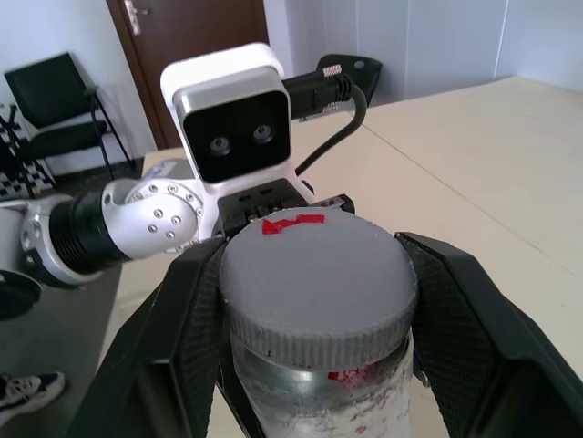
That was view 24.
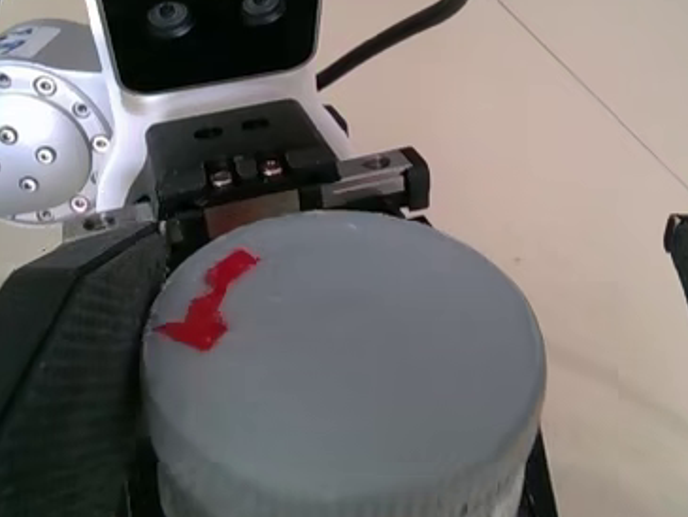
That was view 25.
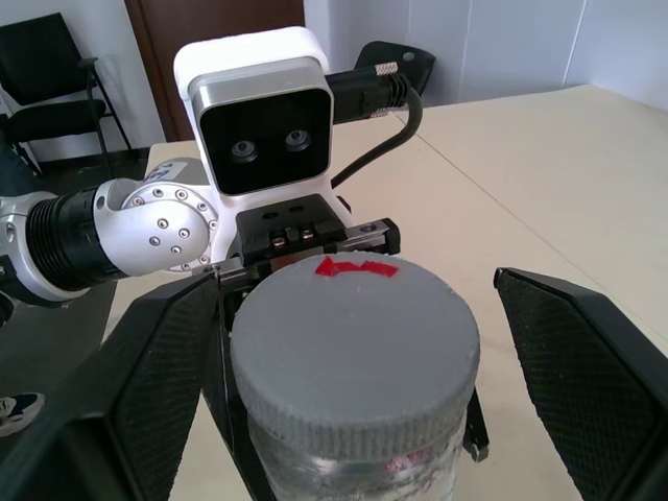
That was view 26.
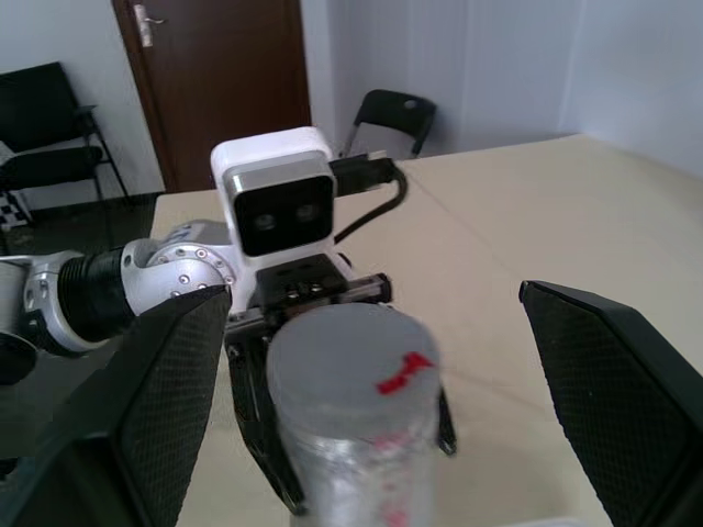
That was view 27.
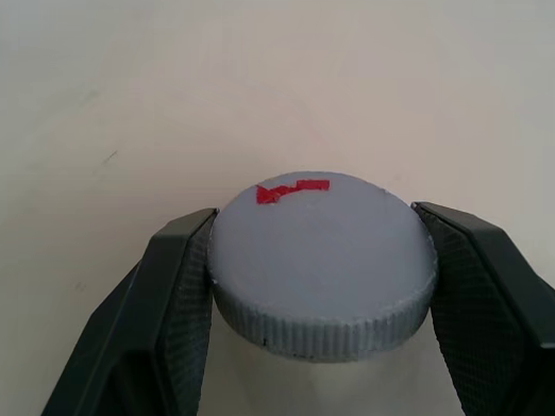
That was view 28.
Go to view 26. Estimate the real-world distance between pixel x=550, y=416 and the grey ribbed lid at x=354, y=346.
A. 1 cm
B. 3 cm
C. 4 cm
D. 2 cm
C.
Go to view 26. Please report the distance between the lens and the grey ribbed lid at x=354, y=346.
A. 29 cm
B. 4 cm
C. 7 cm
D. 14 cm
C.
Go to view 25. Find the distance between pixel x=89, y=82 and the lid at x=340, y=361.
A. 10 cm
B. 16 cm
B.
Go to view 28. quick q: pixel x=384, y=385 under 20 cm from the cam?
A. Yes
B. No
A.
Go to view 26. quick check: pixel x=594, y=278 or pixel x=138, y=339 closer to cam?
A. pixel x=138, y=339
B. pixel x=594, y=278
A.
